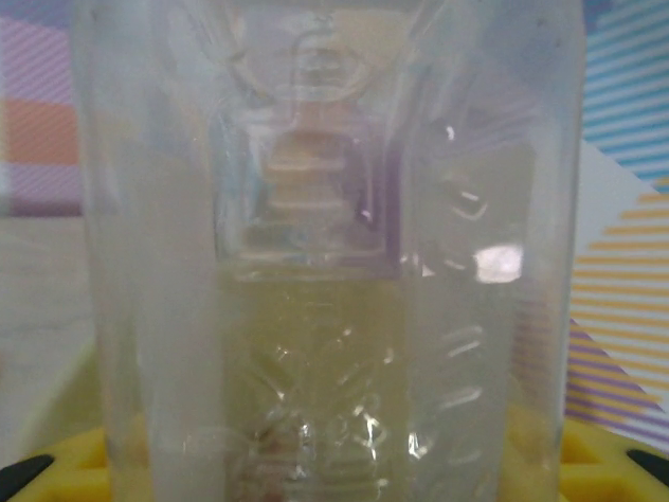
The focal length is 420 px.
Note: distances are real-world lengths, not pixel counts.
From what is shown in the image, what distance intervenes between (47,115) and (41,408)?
338 mm

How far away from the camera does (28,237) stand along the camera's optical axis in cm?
53.5

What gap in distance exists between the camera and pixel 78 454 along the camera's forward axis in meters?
0.061

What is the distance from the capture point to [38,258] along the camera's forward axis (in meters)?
0.519

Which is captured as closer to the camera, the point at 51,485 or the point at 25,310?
the point at 51,485

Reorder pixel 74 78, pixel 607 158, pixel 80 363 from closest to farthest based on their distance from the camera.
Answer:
pixel 607 158 → pixel 80 363 → pixel 74 78

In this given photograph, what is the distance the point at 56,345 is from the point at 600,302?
518 millimetres

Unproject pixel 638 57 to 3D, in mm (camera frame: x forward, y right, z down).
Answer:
(236, 172, -109)

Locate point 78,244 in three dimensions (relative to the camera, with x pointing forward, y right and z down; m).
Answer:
(0.561, -0.351, -0.009)

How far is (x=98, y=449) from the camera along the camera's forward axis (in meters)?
0.062

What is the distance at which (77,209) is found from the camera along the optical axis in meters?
0.601

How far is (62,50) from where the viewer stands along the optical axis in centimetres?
45.7

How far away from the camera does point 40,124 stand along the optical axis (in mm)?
498

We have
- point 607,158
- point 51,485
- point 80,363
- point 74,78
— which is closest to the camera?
point 51,485

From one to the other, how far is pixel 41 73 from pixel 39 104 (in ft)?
0.125

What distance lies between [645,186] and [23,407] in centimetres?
54.1

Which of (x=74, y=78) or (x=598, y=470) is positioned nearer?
(x=598, y=470)

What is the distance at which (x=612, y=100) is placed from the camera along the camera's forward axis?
24.9cm

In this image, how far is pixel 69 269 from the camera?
0.527 meters

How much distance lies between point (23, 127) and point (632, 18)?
600mm

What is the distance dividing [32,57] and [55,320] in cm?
29.3

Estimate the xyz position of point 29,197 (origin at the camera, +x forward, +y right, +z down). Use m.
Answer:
(0.553, -0.414, -0.073)

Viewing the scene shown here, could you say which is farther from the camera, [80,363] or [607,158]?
[80,363]
